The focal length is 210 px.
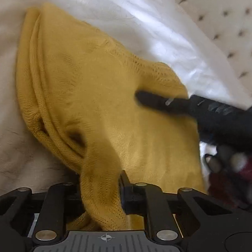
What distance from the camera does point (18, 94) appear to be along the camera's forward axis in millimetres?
124

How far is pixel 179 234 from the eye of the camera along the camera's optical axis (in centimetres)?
6.3

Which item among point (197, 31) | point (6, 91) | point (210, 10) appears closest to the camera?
point (6, 91)

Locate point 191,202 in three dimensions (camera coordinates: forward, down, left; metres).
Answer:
(0.084, 0.034, -0.030)

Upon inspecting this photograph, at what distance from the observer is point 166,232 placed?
0.063 metres

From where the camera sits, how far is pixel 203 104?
18.1 cm

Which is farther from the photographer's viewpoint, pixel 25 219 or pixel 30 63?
pixel 30 63

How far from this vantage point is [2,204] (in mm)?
73

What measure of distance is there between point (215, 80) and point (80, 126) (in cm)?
59.5

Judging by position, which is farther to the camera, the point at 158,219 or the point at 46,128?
the point at 46,128

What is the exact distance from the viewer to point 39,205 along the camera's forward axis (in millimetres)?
83

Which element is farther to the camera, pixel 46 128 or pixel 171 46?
pixel 171 46

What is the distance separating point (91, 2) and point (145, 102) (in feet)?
0.674

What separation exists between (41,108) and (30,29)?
91 millimetres

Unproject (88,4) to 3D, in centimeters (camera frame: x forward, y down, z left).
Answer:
(27.0, -18.6, 5.3)

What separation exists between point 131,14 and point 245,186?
1.220 ft

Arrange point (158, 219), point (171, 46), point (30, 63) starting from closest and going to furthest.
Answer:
point (158, 219) < point (30, 63) < point (171, 46)

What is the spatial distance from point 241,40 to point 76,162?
1391 millimetres

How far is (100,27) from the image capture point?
26.2 cm

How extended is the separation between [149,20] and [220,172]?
1.292ft

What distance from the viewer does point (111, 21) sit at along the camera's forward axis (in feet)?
0.971

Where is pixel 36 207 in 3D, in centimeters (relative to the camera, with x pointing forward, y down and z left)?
(8.3, 3.8, 4.1)

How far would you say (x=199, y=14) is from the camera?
113.0 cm
